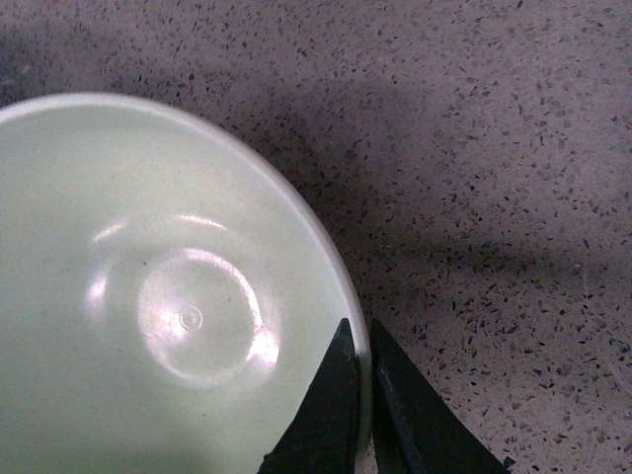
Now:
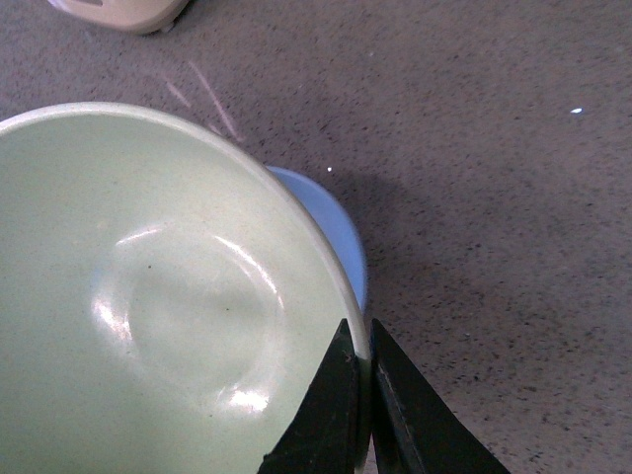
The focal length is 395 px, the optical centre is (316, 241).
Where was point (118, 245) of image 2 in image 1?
moved
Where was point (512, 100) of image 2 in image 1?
out of view
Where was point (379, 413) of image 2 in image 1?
on the gripper
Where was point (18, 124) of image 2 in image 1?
moved
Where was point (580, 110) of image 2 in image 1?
out of view
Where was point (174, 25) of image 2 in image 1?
out of view
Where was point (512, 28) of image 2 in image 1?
out of view
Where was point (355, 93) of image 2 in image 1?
out of view
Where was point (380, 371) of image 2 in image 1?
on the gripper
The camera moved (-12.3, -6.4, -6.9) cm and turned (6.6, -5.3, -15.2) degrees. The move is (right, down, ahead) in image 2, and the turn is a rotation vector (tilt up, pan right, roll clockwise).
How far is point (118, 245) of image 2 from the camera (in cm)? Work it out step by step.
Same point in image 1: it moved, so can't triangulate
Depth by eye ≈ 14.3 cm
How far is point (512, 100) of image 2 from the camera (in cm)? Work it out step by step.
Same point in image 1: out of view, so can't triangulate
Depth by eye ≈ 26.1 cm
